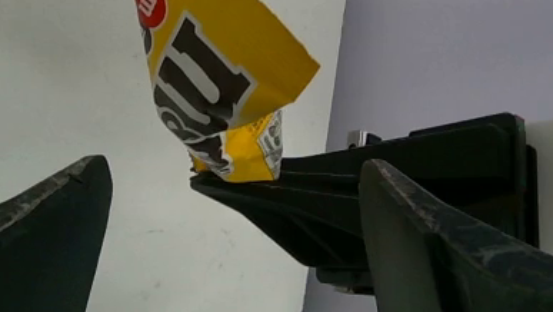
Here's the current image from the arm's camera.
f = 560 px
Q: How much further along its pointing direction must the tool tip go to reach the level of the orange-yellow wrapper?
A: 13mm
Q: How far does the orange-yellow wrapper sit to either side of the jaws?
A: 4mm to the left
